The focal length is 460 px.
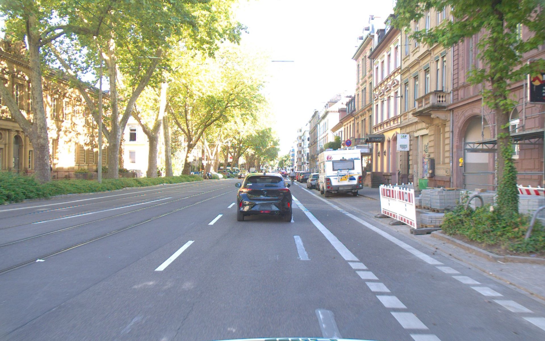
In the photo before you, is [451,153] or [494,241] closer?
[494,241]

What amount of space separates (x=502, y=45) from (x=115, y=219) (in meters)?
11.5

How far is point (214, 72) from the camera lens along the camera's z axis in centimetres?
5343

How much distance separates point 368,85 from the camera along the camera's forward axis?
4830cm

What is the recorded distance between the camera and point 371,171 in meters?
40.9

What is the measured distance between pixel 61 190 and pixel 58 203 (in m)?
4.81

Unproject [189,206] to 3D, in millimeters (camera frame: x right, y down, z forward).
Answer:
(-3753, 1572, 19674)

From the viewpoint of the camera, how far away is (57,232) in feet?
37.6

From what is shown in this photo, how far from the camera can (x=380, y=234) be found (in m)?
11.7

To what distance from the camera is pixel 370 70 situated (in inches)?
1874

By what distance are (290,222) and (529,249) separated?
6.96m

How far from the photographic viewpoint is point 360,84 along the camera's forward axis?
5273cm

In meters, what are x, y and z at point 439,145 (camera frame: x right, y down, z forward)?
(9.52, -1.22, 26.80)

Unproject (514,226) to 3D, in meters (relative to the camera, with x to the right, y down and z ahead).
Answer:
(4.78, 1.13, 9.21)

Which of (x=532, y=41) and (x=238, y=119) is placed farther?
(x=238, y=119)

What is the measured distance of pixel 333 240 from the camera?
10.3 meters

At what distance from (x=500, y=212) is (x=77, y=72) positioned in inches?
1336

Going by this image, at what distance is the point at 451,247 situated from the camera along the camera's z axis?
9.62m

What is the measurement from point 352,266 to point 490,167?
48.6 feet

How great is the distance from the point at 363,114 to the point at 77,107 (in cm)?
3276

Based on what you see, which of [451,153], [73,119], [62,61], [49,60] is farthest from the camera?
[73,119]

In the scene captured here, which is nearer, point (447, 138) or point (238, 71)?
point (447, 138)

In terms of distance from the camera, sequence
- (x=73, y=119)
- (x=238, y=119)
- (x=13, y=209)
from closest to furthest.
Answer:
(x=13, y=209)
(x=73, y=119)
(x=238, y=119)
